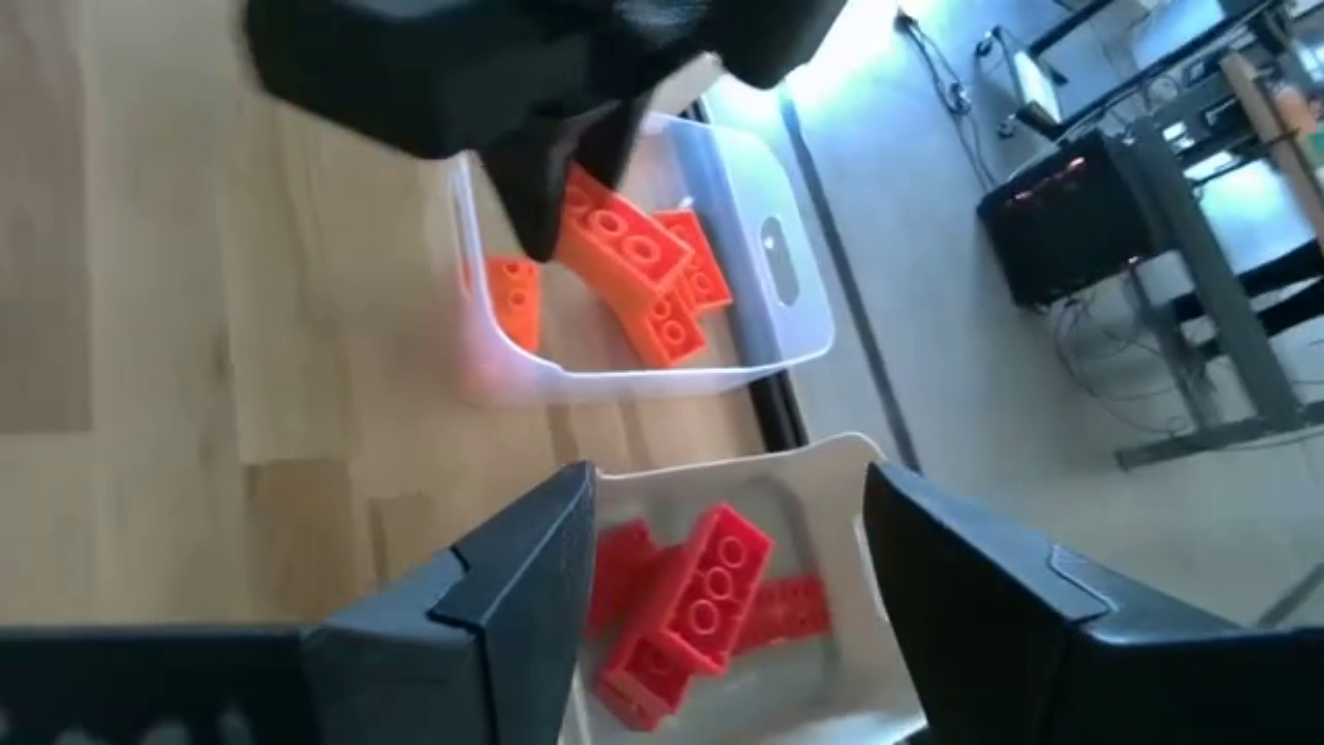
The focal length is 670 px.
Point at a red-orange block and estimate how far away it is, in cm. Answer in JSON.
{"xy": [665, 332], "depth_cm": 37.8}
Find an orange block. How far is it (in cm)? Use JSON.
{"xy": [706, 290], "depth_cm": 40.5}
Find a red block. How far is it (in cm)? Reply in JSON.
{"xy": [789, 613], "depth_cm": 35.6}
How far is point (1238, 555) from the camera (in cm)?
294.6
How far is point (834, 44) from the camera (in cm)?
261.2
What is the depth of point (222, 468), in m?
0.260
